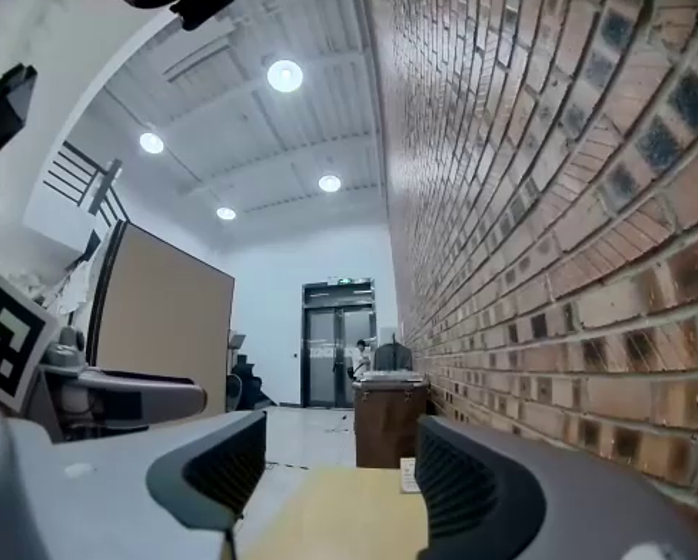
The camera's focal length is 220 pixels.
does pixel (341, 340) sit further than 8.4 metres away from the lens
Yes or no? no
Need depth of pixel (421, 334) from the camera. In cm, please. roughly 174.3 centimetres
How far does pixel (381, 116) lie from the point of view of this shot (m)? roughly 3.156 metres
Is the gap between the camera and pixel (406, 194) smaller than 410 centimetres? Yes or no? yes
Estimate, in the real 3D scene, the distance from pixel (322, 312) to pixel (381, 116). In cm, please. roughly 432.3 centimetres
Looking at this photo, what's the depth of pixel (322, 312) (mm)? roughly 5343 millimetres
